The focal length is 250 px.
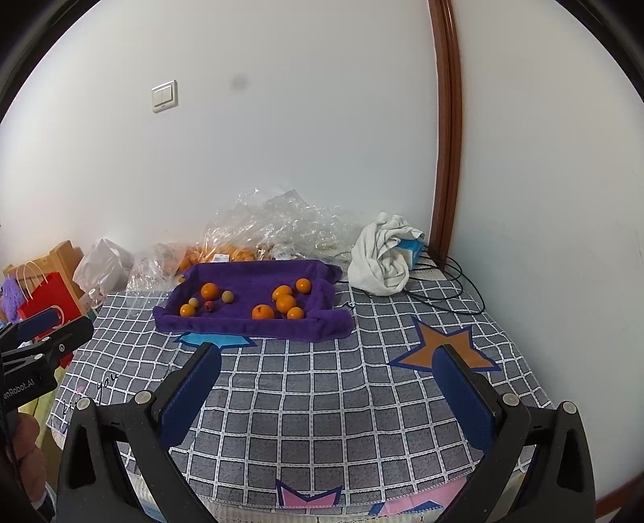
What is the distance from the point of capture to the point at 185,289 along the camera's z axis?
514mm

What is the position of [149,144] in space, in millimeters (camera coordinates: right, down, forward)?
(-536, -392, 529)

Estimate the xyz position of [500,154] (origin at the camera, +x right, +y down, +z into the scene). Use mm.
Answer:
(383, -264, 404)

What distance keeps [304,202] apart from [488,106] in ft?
1.840

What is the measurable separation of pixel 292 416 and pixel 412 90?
79.1 centimetres

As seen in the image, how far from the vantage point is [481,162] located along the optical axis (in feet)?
1.576

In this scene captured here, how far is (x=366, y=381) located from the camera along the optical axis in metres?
0.339

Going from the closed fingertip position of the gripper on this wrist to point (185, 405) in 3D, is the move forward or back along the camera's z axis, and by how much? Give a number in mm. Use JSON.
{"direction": "back", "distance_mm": 57}

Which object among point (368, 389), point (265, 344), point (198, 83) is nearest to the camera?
point (368, 389)

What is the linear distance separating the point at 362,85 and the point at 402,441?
0.760 metres

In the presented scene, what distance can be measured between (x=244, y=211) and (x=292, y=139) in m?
0.236

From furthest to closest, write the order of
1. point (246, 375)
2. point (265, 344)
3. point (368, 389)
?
1. point (265, 344)
2. point (246, 375)
3. point (368, 389)

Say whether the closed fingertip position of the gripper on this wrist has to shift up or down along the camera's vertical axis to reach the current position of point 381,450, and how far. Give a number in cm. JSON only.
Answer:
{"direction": "down", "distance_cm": 18.8}

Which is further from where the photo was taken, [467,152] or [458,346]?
[467,152]

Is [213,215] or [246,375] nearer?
[246,375]

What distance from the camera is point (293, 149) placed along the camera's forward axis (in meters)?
0.603

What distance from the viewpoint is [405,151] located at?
24.30 inches

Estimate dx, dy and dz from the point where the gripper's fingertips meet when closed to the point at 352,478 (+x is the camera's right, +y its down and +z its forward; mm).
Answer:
(30, 211, 96)

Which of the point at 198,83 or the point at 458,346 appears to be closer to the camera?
the point at 458,346

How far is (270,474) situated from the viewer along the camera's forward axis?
22.8cm

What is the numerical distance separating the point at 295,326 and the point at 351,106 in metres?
0.561

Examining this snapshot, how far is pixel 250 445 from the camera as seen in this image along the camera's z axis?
0.260 metres

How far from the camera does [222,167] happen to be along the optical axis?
0.607m

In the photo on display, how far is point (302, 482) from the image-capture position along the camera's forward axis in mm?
222

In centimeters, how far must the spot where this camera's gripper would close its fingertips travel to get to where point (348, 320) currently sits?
30.1

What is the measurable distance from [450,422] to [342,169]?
632 mm

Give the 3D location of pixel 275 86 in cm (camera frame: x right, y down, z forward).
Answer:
(-13.6, -48.9, 50.2)
